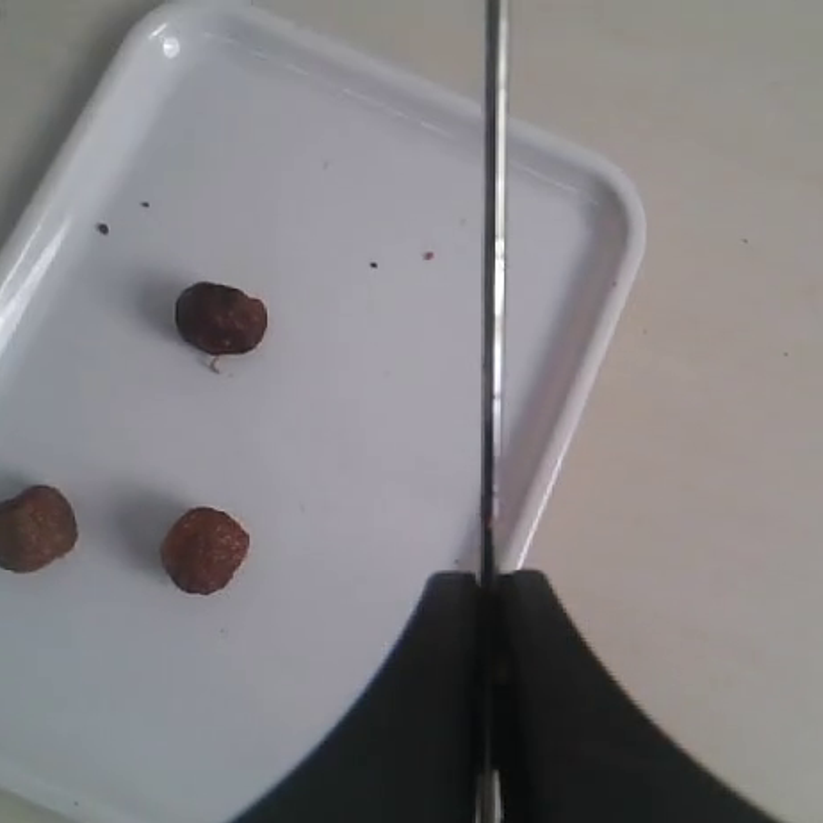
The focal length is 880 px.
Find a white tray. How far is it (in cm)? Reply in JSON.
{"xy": [134, 704], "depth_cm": 26.8}
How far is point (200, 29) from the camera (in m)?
0.32
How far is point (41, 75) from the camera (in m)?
0.31
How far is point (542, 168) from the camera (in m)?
0.32
